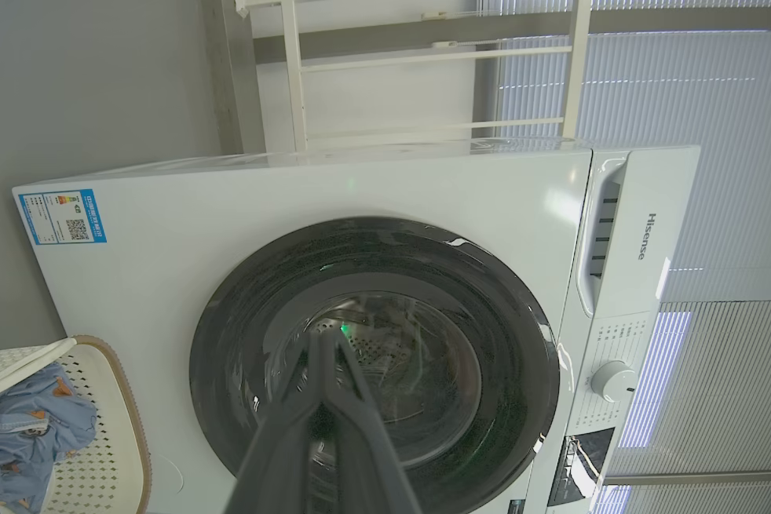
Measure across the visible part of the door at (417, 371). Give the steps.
True size ≈ 42.4 cm
Edge pixels: (201, 316), (547, 405)
Apparent size = √((547 - 201)² + (405 - 316)²) = 357 px
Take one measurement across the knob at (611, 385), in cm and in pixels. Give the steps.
True size ≈ 5.1 cm
Edge pixels: (603, 398), (627, 364)
Apparent size = √((627 - 603)² + (398 - 364)²) = 42 px
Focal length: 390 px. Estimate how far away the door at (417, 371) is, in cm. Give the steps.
Depth = focal length · true size / apparent size = 390 · 42.4 / 357 = 46.3 cm
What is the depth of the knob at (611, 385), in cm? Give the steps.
Depth = focal length · true size / apparent size = 390 · 5.1 / 42 = 47.4 cm
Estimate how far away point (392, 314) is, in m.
0.494
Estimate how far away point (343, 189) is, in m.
0.416
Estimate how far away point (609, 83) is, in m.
1.086
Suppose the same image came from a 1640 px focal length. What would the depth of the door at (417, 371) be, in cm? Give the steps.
Depth = focal length · true size / apparent size = 1640 · 42.4 / 357 = 194.8 cm
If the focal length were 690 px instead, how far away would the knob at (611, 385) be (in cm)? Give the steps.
Depth = focal length · true size / apparent size = 690 · 5.1 / 42 = 83.8 cm
